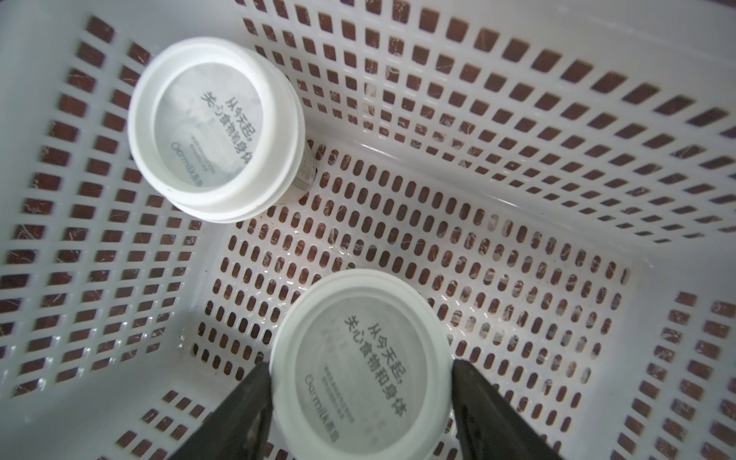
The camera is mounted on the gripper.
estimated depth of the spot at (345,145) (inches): 7.0
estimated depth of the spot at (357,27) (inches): 4.0
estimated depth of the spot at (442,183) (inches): 6.8
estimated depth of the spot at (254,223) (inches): 7.4
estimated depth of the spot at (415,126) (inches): 5.6
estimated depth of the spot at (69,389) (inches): 5.4
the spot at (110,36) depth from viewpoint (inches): 4.1
